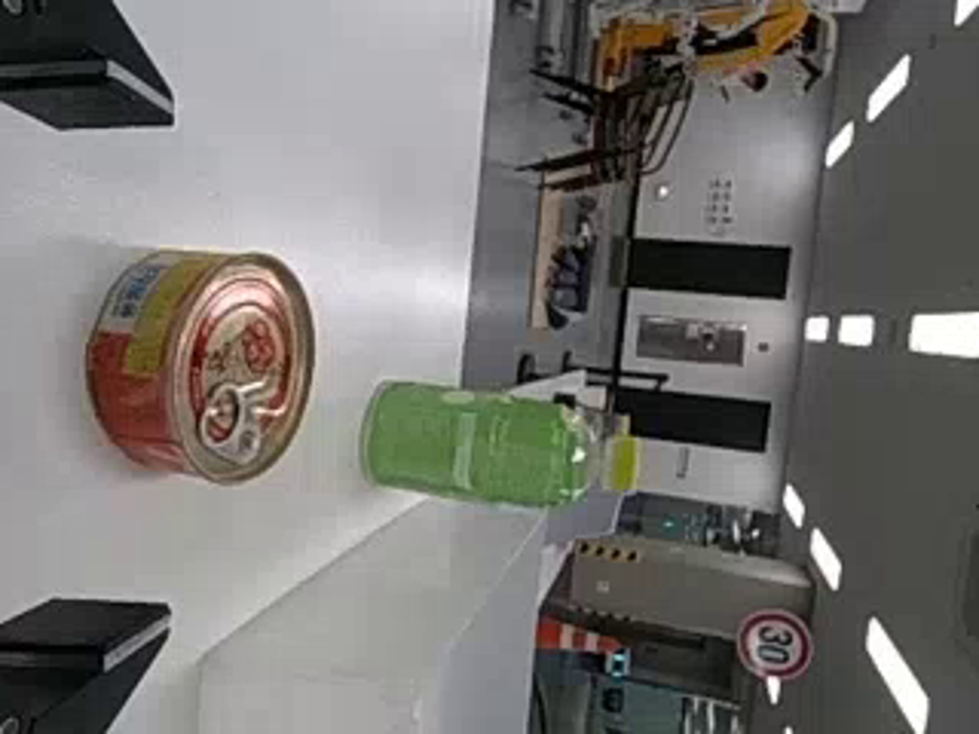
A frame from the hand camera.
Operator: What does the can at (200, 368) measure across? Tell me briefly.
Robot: 7.4cm
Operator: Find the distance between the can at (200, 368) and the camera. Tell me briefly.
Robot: Estimated at 19.6cm.
